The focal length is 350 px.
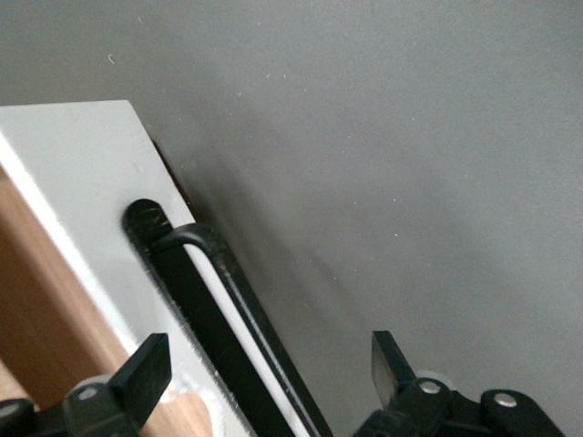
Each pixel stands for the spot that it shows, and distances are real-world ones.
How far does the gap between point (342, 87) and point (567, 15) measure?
0.493ft

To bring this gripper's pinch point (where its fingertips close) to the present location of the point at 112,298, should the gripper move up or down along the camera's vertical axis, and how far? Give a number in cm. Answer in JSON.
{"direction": "up", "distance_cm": 2.4}

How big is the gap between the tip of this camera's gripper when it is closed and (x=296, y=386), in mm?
34

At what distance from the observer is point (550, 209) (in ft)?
0.893

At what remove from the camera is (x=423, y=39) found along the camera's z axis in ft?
0.828

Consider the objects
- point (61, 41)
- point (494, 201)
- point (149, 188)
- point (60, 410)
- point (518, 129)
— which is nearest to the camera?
point (60, 410)

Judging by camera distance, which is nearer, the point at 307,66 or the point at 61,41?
the point at 307,66

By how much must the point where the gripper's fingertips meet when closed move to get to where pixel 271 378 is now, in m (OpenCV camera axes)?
(-0.002, 0.021, 0.023)

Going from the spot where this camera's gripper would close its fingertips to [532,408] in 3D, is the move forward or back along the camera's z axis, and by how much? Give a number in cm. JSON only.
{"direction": "back", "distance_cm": 7.0}

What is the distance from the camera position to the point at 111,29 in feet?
0.993

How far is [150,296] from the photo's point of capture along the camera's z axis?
0.192 meters

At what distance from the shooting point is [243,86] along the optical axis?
29.4cm

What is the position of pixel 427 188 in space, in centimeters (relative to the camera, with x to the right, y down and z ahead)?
(10.9, -2.8, 28.9)

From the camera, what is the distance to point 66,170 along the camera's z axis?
17.2 cm

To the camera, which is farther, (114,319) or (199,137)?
(199,137)

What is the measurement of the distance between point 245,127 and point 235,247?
0.387 ft

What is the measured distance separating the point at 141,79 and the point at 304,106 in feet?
0.494

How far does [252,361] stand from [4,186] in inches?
6.54

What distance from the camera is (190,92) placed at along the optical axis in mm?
307

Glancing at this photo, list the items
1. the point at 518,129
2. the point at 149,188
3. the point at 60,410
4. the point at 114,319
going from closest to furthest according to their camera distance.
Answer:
the point at 60,410 → the point at 114,319 → the point at 149,188 → the point at 518,129

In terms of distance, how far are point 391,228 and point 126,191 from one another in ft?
0.695

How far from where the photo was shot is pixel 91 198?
7.07 inches

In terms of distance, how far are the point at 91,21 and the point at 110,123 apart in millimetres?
176

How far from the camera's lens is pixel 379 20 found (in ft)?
0.836

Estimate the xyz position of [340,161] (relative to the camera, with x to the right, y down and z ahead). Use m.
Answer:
(0.039, -0.051, 0.298)

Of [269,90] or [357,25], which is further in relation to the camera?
[269,90]

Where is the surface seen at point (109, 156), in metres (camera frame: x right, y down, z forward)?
(-0.101, -0.036, 0.193)
